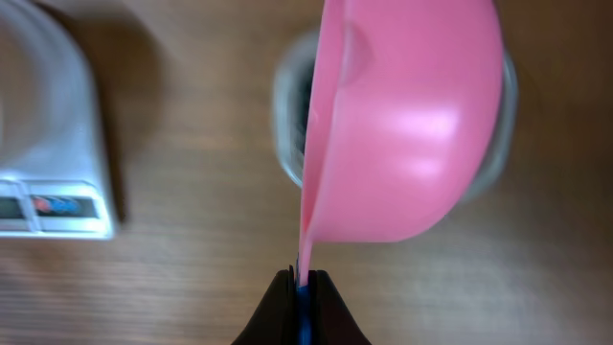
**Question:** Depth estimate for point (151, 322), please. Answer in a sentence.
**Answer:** The range from the camera to point (151, 322) is 13.9 inches.

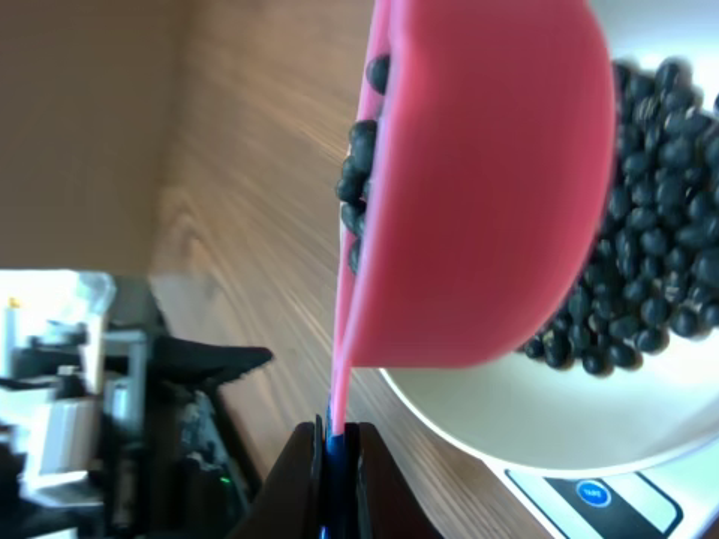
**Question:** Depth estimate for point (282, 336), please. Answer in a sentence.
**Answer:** The range from the camera to point (282, 336) is 19.3 inches.

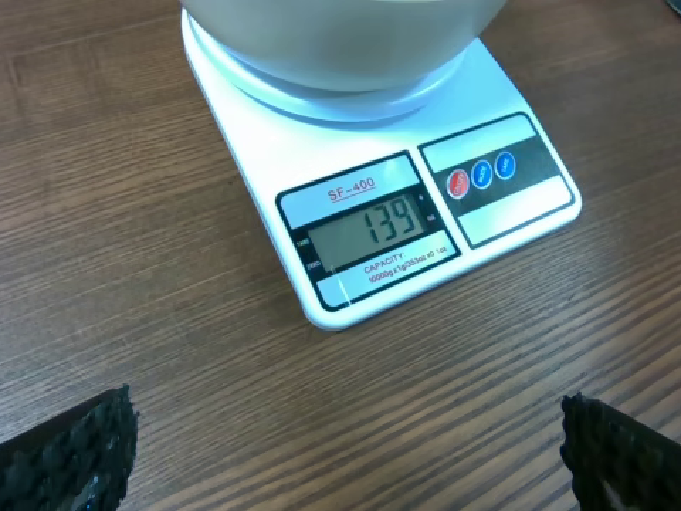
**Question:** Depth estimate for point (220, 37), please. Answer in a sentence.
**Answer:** The range from the camera to point (220, 37) is 6.9 inches.

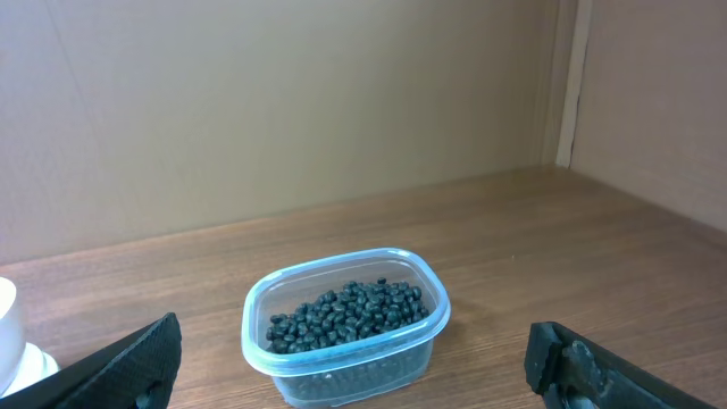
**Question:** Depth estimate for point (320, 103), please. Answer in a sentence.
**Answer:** The range from the camera to point (320, 103) is 22.9 inches.

